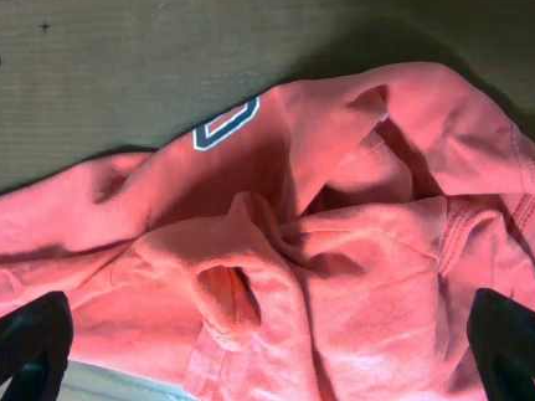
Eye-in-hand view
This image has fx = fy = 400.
(1) From the wrist cam's point of view, where is the dark-edged emblem near (224, 126) relative to the gripper's aim, horizontally and vertically?
Solution: left by 2.5 centimetres, up by 0.3 centimetres
(2) 20 centimetres forward along the gripper axis — would that still leave it short of the folds near (345, 252)? Yes or no?
Solution: no
(3) how far sideways is the folds near (345, 252) from the tool tip
Solution: right by 3.6 centimetres
